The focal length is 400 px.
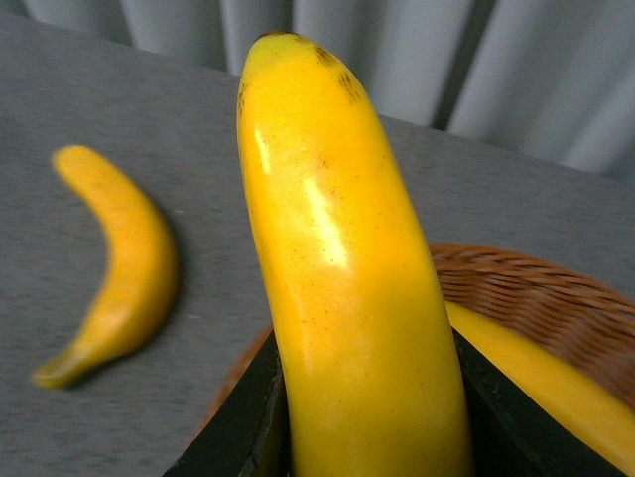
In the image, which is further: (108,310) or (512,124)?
(512,124)

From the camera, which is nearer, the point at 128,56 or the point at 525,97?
the point at 525,97

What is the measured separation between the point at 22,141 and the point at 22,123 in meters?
0.030

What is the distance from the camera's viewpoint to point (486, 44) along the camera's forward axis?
33.9 cm

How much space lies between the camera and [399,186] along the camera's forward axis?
82 mm

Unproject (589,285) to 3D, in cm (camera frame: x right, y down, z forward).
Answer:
(14.7, 2.3, 21.1)

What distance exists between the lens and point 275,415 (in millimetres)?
70

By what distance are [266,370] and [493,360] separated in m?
0.160

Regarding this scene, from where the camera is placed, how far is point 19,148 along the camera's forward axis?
35.9 centimetres

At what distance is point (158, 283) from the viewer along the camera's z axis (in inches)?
9.74

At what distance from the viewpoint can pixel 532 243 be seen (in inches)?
12.31

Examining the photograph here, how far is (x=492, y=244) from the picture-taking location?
0.310 meters

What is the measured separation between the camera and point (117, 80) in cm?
43.4

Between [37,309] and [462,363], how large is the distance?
286mm

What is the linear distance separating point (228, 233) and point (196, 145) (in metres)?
0.115

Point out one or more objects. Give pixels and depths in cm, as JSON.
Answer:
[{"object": "banana", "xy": [342, 268], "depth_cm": 7.2}]

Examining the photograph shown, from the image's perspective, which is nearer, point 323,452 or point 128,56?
point 323,452

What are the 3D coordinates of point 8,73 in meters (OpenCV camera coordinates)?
(-0.343, -0.188, 0.434)
